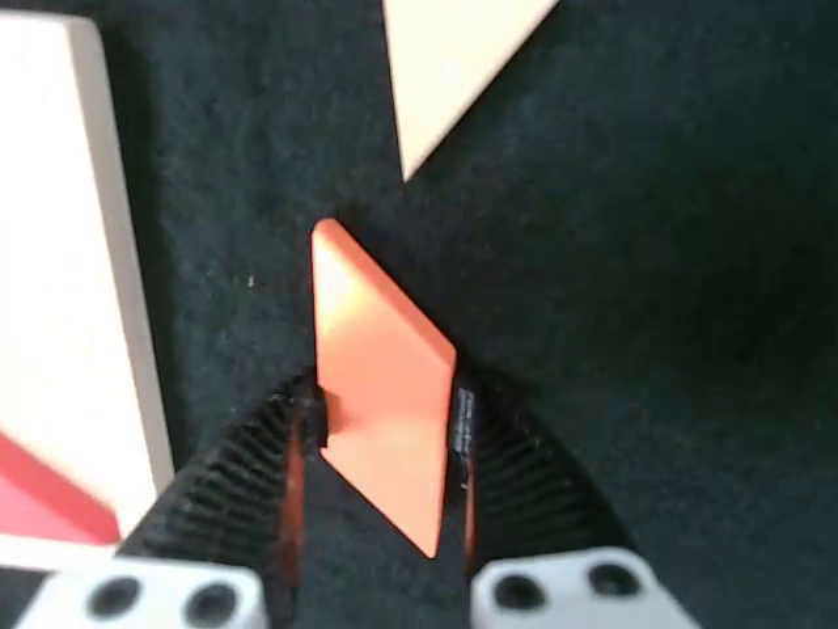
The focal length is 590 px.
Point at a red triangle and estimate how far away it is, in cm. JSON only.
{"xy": [33, 503], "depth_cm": 13.1}
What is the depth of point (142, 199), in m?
0.104
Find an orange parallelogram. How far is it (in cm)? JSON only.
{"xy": [381, 334], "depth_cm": 10.7}
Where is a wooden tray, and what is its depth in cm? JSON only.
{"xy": [66, 262], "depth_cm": 11.0}
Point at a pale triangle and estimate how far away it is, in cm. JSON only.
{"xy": [452, 67], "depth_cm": 8.5}
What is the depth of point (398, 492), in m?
0.127
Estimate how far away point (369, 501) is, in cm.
13.6
